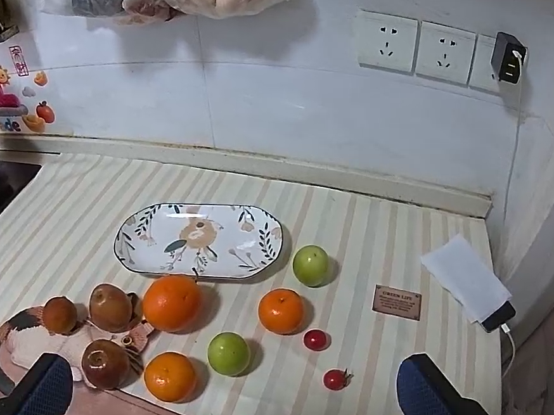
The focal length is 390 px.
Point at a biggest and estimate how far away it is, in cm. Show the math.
Location: (172, 303)
Opposite edges: (142, 299), (201, 307)
Apparent size = √((201 − 142)² + (307 − 299)²) = 60 px
Actual size ≈ 8.1 cm
Distance from the camera = focal length × actual size / apparent size = 390 × 8.1 / 60 = 52.6 cm
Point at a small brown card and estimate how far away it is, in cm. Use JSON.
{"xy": [396, 302], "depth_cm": 54.5}
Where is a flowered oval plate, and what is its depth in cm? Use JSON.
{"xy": [199, 237], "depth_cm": 65.8}
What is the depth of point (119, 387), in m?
0.489
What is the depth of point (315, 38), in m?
0.540
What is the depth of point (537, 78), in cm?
43.1
